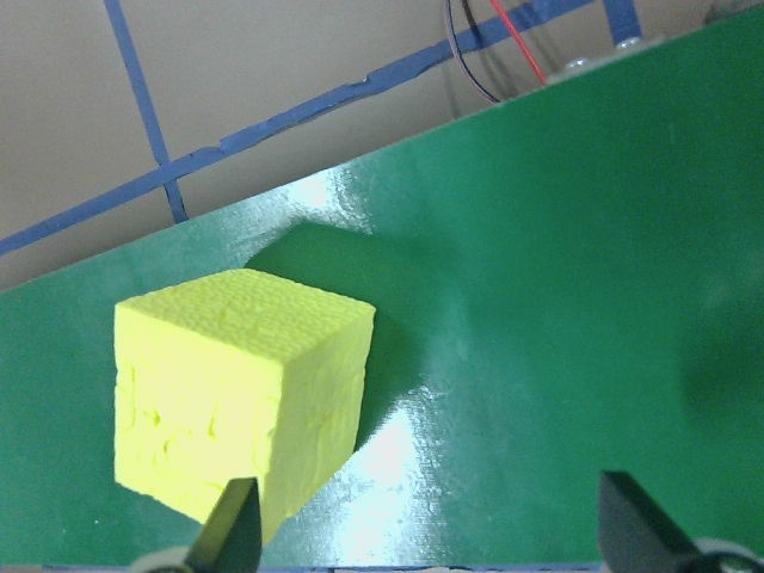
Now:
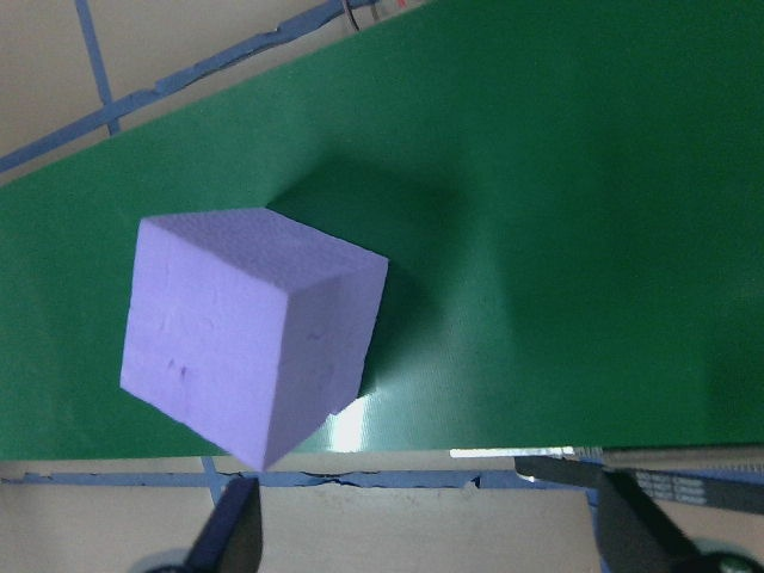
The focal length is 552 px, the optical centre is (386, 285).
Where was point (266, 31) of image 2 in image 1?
[354, 82]
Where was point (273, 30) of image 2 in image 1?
[362, 81]
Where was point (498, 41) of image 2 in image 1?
[710, 96]
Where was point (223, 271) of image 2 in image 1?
moved
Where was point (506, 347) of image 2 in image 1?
[723, 444]
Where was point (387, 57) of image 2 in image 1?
[563, 118]
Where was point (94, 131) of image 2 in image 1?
[149, 194]
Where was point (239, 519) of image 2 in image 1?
on the gripper
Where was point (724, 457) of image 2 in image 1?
out of view
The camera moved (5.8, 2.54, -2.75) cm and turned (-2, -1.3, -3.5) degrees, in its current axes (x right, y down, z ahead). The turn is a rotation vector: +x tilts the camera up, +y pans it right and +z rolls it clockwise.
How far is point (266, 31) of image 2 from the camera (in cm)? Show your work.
Match in image 1: (354, 82)
Lens distortion: small
Without the rotation = (354, 82) rotated by (2, 1.3, 3.5) degrees = (379, 59)
Parallax in x = 379 - 266 = 113 px
Pixels from centre = 379 - 386 = -7 px
Depth = (focal length * move right - pixels from centre * move ahead) / parallax = (552 * 5.8 - (-7) * (-2.75)) / 113 = (3201.6 - 19.25) / 113 = 3182.35 / 113 = 28.2 cm
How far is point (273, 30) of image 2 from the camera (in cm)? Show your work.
Match in image 1: (362, 81)
Lens distortion: small
Without the rotation = (362, 81) rotated by (2, 1.3, 3.5) degrees = (388, 58)
Parallax in x = 388 - 273 = 115 px
Pixels from centre = 388 - 386 = 2 px
Depth = (focal length * move right - pixels from centre * move ahead) / parallax = (552 * 5.8 - 2 * (-2.75)) / 115 = (3201.6 - (-5.5)) / 115 = 3207.1 / 115 = 27.9 cm
